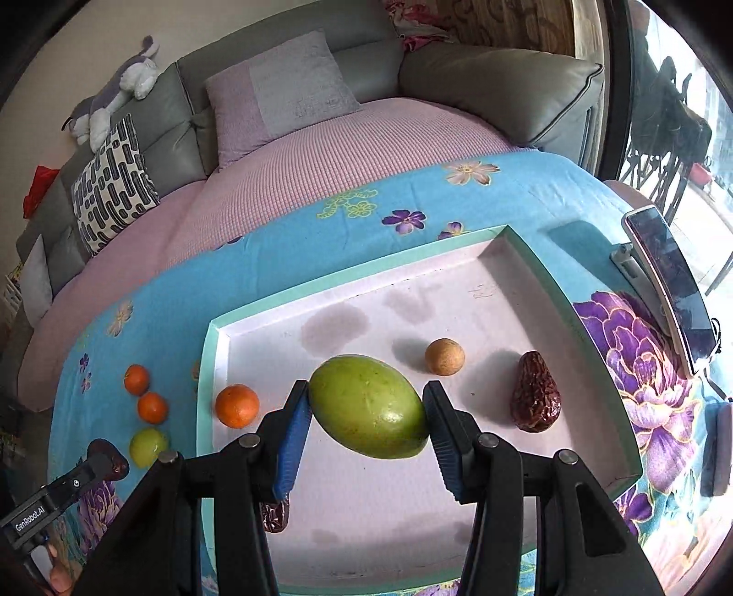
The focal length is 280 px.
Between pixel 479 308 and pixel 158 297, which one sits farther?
pixel 158 297

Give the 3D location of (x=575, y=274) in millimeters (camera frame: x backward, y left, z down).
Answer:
(-201, -190, -37)

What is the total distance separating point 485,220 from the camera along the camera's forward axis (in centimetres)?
26.7

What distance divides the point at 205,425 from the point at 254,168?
52.7 centimetres

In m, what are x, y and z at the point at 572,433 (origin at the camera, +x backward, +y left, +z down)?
(-0.140, -0.141, 0.080)

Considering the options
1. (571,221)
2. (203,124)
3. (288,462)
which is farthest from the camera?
(203,124)

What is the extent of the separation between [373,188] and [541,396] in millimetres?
315

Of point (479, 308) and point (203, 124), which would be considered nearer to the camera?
point (479, 308)

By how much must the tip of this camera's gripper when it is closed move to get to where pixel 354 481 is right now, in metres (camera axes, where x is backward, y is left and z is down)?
(-0.034, 0.008, 0.073)

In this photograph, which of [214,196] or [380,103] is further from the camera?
[380,103]

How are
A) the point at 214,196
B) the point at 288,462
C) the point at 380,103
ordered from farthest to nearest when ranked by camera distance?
the point at 380,103 > the point at 214,196 > the point at 288,462

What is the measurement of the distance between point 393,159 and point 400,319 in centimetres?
30.9

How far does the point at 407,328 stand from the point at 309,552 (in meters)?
0.185

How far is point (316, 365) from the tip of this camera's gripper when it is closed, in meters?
0.098

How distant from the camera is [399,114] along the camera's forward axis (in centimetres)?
48.8

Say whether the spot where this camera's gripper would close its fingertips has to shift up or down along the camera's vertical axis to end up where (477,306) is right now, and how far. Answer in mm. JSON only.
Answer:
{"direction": "up", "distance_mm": 44}

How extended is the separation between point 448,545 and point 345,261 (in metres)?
0.260

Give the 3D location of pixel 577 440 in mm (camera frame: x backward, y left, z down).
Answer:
(-136, -144, 85)

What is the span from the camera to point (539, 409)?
0.132 meters

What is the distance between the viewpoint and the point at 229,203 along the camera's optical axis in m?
0.446

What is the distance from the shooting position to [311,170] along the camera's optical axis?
1.387 feet

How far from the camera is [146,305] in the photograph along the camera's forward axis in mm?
345

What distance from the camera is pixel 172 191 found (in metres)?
0.739

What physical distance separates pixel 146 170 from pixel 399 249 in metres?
0.974

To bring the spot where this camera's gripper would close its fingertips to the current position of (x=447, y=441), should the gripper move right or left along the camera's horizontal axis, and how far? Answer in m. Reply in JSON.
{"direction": "right", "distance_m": 0.025}

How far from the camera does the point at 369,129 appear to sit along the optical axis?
1.527 ft

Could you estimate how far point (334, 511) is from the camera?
0.154m
